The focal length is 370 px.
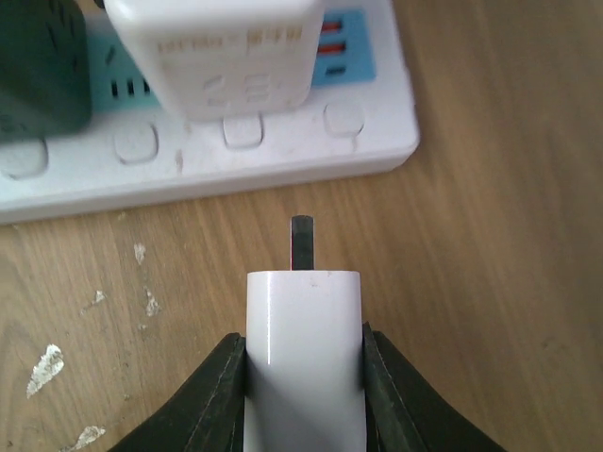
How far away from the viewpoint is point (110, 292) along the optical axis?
0.165 metres

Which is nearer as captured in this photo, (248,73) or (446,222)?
(248,73)

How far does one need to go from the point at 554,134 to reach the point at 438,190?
72mm

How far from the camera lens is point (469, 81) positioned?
0.192m

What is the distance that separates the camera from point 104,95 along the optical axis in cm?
14.6

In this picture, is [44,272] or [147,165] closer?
[147,165]

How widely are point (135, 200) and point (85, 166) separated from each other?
0.023 metres

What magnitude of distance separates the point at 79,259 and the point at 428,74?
0.193 m

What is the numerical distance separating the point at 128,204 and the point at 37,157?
3.7cm

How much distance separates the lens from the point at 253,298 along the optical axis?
0.271ft

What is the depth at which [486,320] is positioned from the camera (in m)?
0.176

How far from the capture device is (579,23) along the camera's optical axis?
20.1cm

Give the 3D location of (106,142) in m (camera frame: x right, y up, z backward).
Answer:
(-0.076, 0.033, -0.143)

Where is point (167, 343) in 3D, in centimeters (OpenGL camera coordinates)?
(-6.0, -5.3, -16.4)

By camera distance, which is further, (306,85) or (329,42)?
(329,42)

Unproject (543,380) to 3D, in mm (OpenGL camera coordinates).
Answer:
(116, -74, -174)

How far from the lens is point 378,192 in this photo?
0.592 ft

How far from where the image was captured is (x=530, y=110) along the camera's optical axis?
0.192m

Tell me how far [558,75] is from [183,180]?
201mm

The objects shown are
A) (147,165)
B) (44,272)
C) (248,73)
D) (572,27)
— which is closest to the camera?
(248,73)

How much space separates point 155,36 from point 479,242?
16.3cm

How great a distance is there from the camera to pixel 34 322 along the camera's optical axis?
161mm

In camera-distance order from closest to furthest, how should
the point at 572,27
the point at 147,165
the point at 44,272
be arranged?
the point at 147,165
the point at 44,272
the point at 572,27
